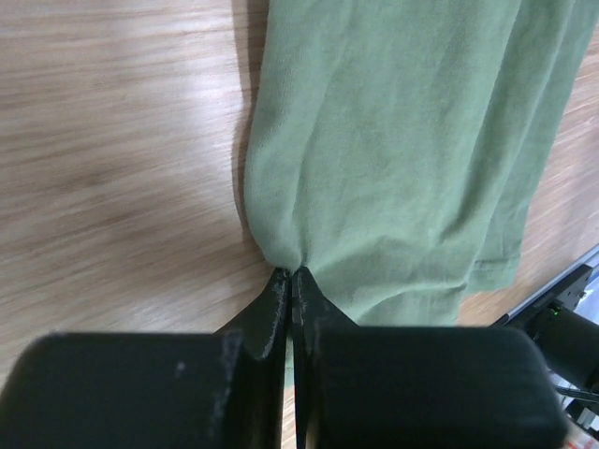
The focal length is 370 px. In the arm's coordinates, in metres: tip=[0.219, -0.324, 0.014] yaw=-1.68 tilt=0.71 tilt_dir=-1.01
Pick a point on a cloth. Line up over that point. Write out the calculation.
Cloth: pixel (408, 114)
Where the gripper would land: (290, 270)
Error right in the image ≈ 0.056 m
Error up in the image ≈ 0.057 m
Image right, in the arm's axes = (cos(yaw), sin(yaw)) = (cos(-1.68), sin(-1.68)) = (-0.109, -0.994)
Image up, in the arm's axes = (-sin(yaw), cos(yaw)) = (0.994, -0.109)
Move = error right · image right + error up · image up = 0.056 · (-0.109, -0.994) + 0.057 · (0.994, -0.109) = (0.051, -0.062) m
Goal = tip + move = (0.219, -0.324) + (0.051, -0.062) = (0.270, -0.386) m
Distance to move = √(0.051² + (-0.062)²) = 0.080 m
Lined up already (within 0.02 m)? 0.080 ≥ 0.02, so no
